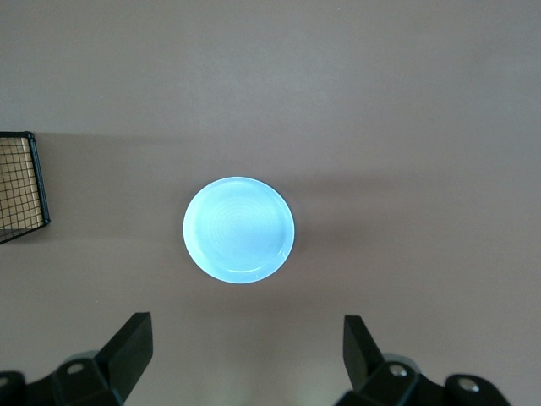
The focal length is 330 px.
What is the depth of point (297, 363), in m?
0.617
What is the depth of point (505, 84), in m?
0.504
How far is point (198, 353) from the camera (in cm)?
61.6
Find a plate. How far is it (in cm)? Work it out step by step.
Location: (239, 227)
Edges: (183, 230), (293, 230)
Apparent size = 293 - 183 = 110 px
Physical size ≈ 18.4 cm
Depth = focal length * physical size / apparent size = 330 * 18.4 / 110 = 55.2 cm
